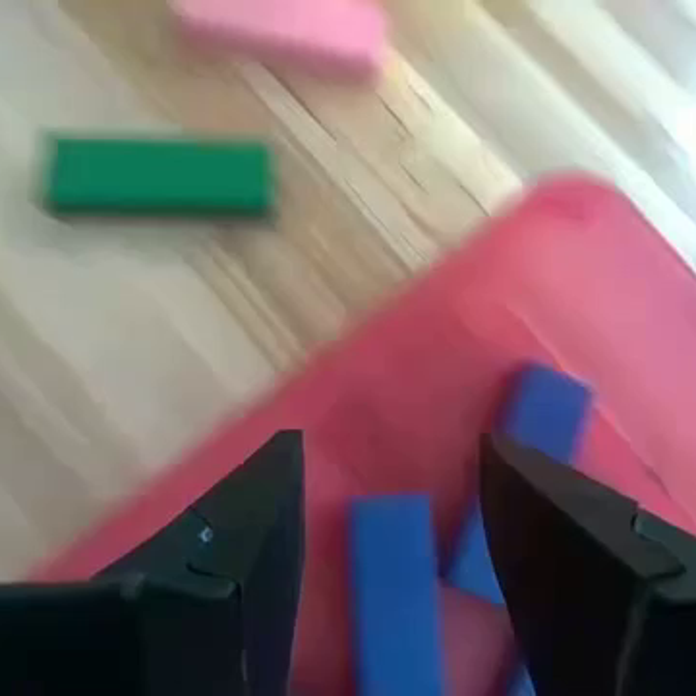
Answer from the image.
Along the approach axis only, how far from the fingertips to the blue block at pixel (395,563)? 5.2 cm
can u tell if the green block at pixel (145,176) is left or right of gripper left
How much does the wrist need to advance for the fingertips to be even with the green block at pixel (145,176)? 11.2 cm
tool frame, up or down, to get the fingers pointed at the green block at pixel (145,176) up
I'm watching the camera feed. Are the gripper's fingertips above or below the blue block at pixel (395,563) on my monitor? above
